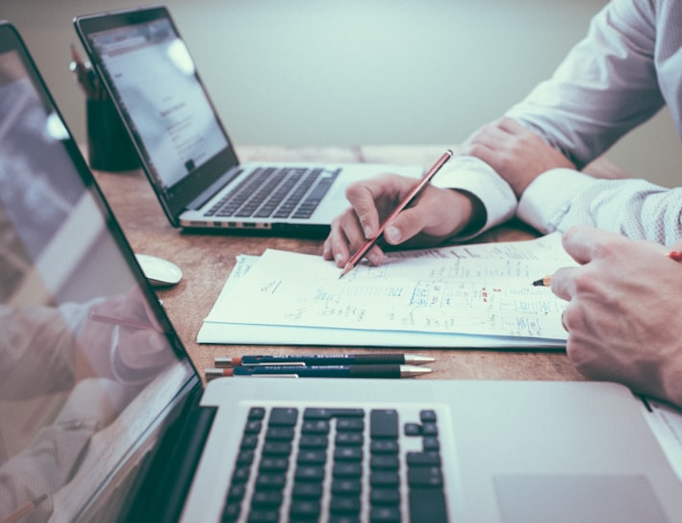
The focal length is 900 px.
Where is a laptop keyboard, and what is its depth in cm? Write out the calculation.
Pixel: (337, 466)
Opposite edges: (235, 468), (441, 466)
Span in the image = sqrt((441 - 235)^2 + (468 - 466)^2) = 206 px
Actual span ≈ 10.3 cm
Distance from the camera = focal length * actual span / span in the image = 900 * 10.3 / 206 = 45.0 cm
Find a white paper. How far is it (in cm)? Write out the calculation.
Pixel: (394, 298)
Opposite edges: (210, 312), (562, 301)
Span in the image = sqrt((562 - 210)^2 + (312 - 301)^2) = 352 px
Actual span ≈ 24.2 cm
Distance from the camera = focal length * actual span / span in the image = 900 * 24.2 / 352 = 61.9 cm
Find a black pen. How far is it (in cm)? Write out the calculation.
Pixel: (323, 371)
Opposite edges: (206, 371), (429, 371)
Span in the image = 429 - 206 = 223 px
Actual span ≈ 13.3 cm
Distance from the camera = focal length * actual span / span in the image = 900 * 13.3 / 223 = 53.7 cm
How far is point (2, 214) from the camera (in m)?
0.426
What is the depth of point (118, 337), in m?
0.482
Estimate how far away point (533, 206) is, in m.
0.775
